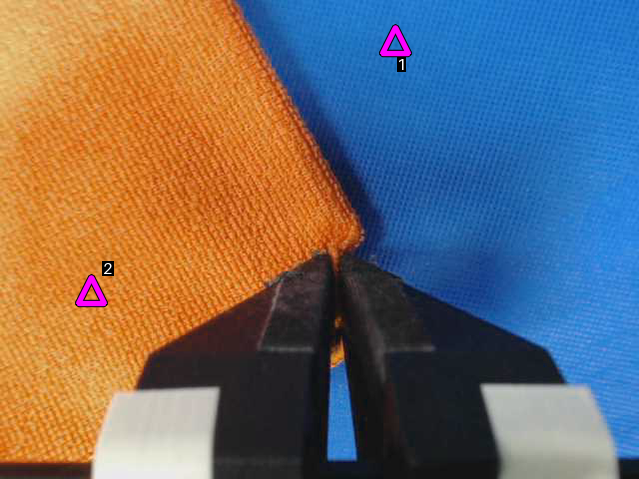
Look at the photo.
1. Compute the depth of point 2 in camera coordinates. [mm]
168 millimetres
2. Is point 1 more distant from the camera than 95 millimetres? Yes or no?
yes
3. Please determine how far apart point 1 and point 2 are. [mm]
99 millimetres
